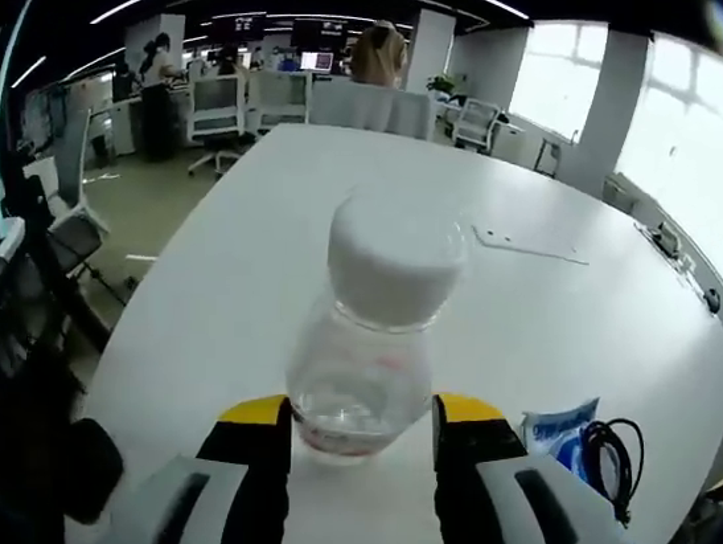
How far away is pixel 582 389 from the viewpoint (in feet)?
0.724

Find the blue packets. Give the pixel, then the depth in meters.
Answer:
(555, 433), 0.166 meters

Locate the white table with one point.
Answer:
(262,265)

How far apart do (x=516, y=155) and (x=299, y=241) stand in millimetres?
3606

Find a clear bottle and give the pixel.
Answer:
(366,359)

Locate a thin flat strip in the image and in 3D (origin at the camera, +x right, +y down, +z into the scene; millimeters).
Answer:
[533, 245], at (309, -49, 435)

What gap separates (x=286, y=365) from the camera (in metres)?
0.212

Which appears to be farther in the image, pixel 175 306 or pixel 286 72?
pixel 286 72

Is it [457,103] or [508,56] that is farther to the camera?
[508,56]

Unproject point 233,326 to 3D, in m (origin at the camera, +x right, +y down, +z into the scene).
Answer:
(-0.116, 0.049, 0.231)

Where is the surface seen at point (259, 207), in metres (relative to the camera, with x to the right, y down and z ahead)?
(-0.149, -0.095, 0.383)

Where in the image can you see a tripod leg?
(82, 314)

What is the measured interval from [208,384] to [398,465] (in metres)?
0.157

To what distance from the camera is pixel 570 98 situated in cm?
225.3

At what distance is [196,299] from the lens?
0.244 meters

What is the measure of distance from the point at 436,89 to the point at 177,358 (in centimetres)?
380.0

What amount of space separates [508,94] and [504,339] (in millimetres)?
4932

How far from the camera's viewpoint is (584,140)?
6.972 ft

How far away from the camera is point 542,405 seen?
20.7cm

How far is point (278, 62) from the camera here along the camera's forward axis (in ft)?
8.108

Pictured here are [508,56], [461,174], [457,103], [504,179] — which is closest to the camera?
[461,174]

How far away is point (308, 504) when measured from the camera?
0.134 m
